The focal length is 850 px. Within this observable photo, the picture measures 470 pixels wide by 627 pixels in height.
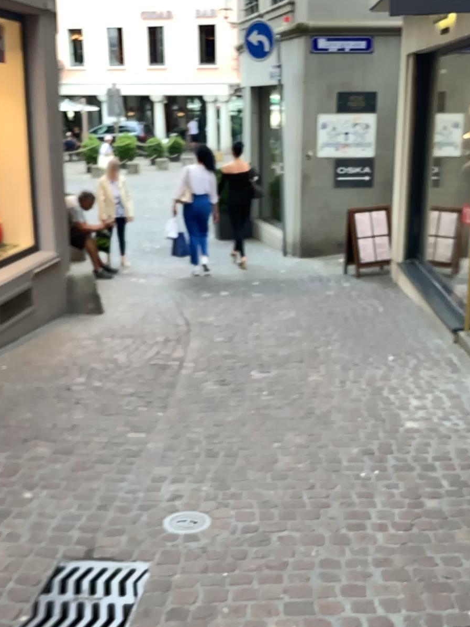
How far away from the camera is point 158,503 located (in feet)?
12.5

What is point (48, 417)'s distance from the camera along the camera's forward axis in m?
4.96

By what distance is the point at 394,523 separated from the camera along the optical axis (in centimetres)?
352

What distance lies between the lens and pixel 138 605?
2975 mm

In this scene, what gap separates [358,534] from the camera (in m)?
3.43

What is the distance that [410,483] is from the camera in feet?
12.9

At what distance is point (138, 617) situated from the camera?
290 centimetres

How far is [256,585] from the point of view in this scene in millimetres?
3055
